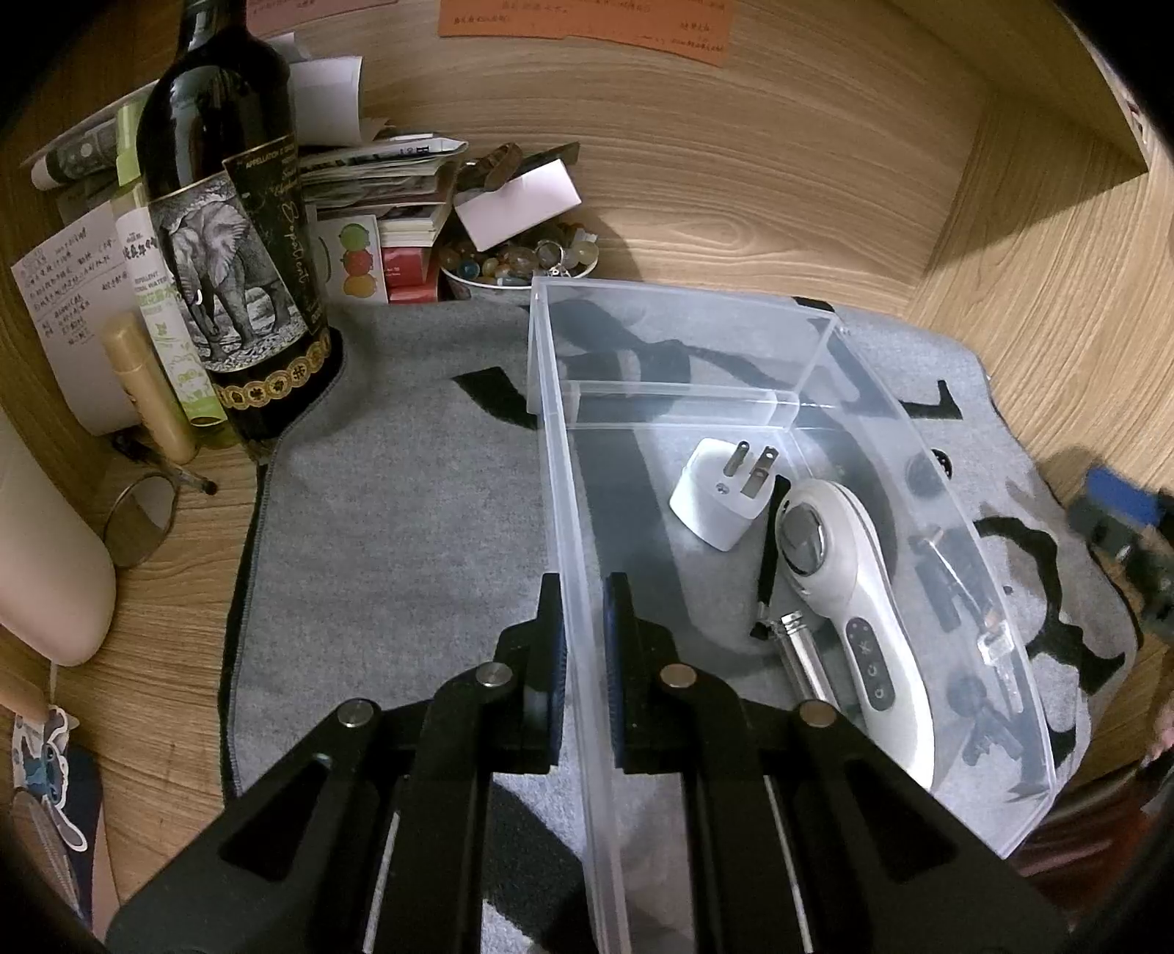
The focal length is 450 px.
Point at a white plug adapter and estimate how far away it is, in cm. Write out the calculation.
Pixel: (723, 488)
Endpoints: (697, 535), (749, 444)
Span in the image = √((749 − 697)² + (535 − 444)²) = 105 px
True span ≈ 4.5 cm
Depth = focal length × true span ÷ span in the image = 450 × 4.5 ÷ 105 = 19.3 cm
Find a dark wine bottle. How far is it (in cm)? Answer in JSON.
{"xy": [275, 336], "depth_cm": 15.1}
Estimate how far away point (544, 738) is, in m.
0.067
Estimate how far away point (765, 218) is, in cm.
33.7
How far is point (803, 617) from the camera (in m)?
0.177
